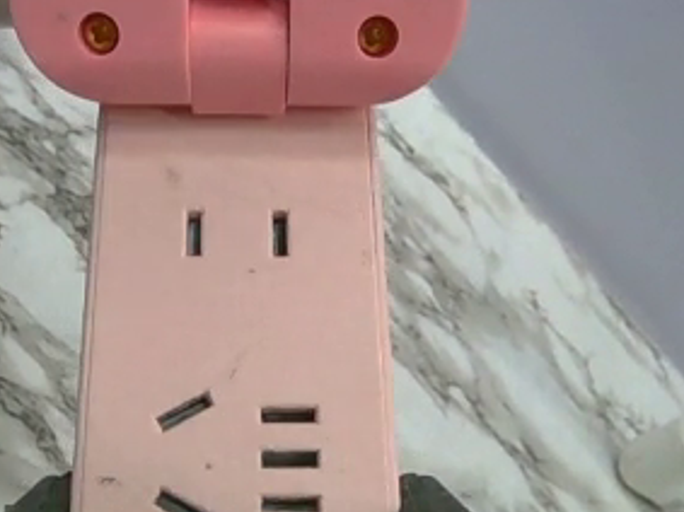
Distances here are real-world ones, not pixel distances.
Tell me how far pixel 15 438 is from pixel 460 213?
341mm

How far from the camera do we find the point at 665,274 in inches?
25.79

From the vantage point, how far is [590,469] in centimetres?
51.9

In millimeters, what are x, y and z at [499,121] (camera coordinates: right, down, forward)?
(102, -86, 644)

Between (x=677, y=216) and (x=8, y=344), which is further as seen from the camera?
(x=677, y=216)

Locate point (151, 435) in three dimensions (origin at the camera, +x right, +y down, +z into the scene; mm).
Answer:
(-26, 24, 124)

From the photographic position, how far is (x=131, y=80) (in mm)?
141

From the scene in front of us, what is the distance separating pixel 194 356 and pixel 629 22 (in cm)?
51.8

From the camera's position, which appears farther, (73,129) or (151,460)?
(73,129)

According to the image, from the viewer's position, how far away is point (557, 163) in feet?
2.113

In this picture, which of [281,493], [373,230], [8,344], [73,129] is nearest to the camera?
[281,493]

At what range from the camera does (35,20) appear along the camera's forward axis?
136 millimetres

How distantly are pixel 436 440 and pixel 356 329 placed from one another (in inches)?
12.50

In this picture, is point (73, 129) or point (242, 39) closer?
point (242, 39)

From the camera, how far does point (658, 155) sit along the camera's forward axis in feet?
2.032

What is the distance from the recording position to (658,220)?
0.639 m

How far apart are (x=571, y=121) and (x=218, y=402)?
53.7cm

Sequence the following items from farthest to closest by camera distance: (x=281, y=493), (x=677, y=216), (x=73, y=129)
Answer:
(x=677, y=216) → (x=73, y=129) → (x=281, y=493)

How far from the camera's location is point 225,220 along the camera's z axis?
0.141m

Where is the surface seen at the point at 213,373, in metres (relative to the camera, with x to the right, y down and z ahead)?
(-0.018, 0.016, 0.130)

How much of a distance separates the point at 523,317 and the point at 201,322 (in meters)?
0.444

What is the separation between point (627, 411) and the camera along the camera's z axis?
583 mm
